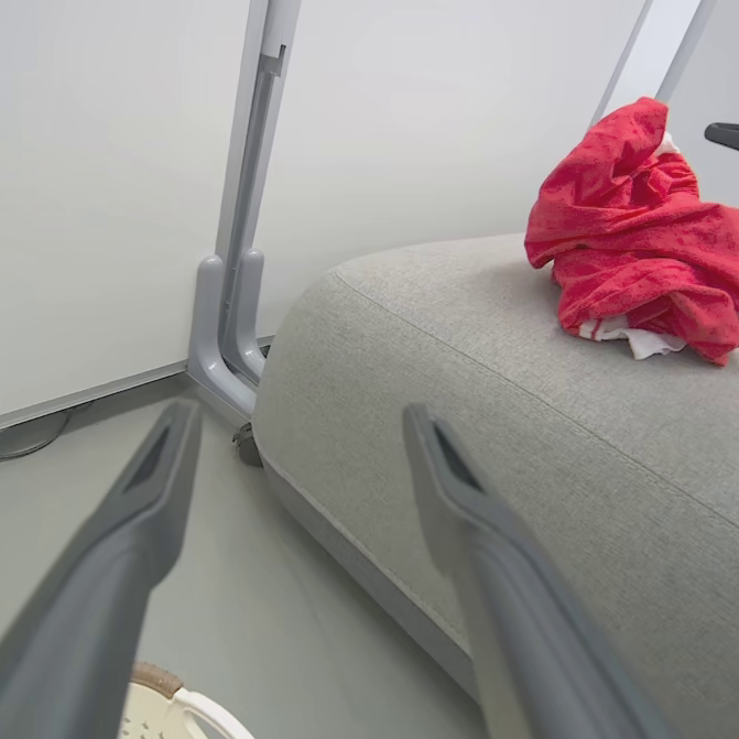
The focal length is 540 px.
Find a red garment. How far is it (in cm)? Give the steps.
Position in the image: (664, 260)
Edges: (564, 158), (729, 352)
Span in pixels = sqrt((729 - 564)**2 + (352 - 158)**2) = 255 px
Physical span ~ 19.9 cm
Distance from the camera = focal length * physical span / span in pixels = 540 * 19.9 / 255 = 42.1 cm
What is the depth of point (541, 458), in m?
0.377
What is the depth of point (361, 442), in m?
0.483
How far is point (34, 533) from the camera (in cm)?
59.2
